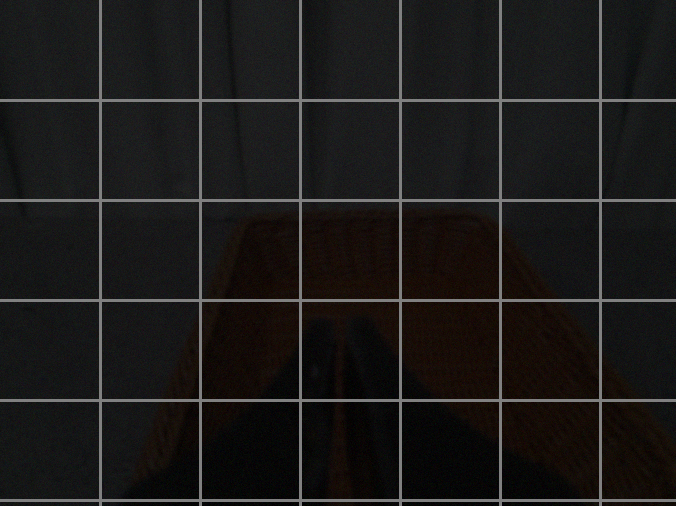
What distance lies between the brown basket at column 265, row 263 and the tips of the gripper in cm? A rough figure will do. 37
